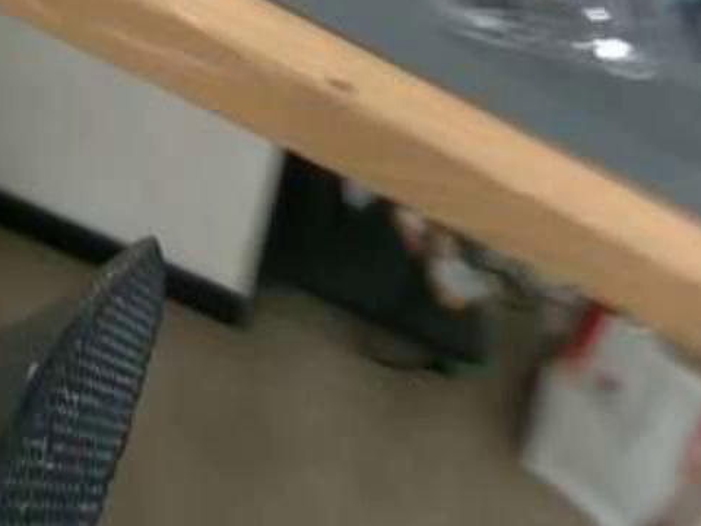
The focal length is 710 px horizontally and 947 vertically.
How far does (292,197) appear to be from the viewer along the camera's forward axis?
1.334 m

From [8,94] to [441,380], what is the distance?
2.621ft

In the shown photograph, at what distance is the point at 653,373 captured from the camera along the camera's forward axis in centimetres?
109.6

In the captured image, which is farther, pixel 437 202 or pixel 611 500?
pixel 611 500

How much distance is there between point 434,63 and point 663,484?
107.0 cm

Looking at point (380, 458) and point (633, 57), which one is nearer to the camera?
point (633, 57)

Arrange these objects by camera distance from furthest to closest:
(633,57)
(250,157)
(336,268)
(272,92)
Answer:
(336,268) → (250,157) → (633,57) → (272,92)

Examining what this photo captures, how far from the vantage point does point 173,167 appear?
3.573 feet

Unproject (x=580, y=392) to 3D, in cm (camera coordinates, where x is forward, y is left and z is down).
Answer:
(117.0, -38.4, 15.9)

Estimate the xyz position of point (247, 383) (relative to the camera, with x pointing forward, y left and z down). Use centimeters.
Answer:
(116.5, 16.1, 14.2)

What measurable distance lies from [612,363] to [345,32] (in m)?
0.992

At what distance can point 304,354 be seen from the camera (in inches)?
48.75

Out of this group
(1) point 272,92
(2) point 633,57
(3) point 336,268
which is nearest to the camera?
(1) point 272,92

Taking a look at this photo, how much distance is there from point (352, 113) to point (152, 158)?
91.8cm

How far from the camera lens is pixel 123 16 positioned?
21.3 cm

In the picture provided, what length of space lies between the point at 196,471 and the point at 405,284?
466 mm

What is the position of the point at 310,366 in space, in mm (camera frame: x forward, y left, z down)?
(1230, 64, 128)

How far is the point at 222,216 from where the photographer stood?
1.126m

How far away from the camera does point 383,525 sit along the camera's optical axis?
1.107 meters

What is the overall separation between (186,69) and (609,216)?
0.146 m

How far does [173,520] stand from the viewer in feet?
3.281

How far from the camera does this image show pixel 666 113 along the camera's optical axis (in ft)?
0.969

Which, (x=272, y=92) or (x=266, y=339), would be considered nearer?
(x=272, y=92)
